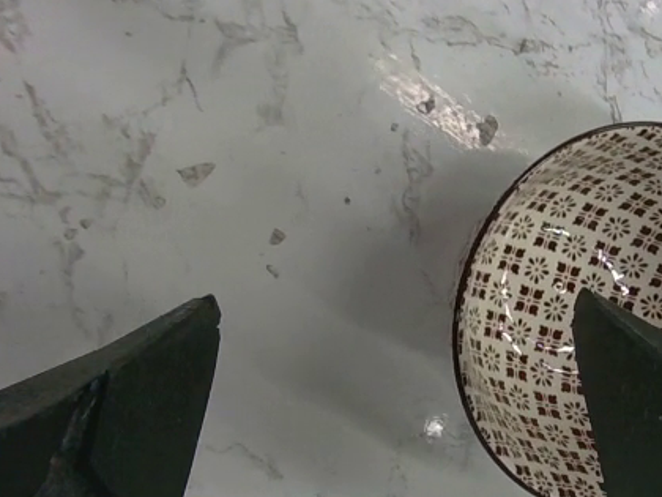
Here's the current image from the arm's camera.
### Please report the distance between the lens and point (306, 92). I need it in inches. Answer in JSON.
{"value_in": 8.3}

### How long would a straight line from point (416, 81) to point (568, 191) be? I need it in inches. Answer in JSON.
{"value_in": 2.6}

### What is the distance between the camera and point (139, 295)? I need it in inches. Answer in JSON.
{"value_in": 8.3}

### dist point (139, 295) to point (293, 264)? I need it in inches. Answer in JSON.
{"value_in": 2.0}

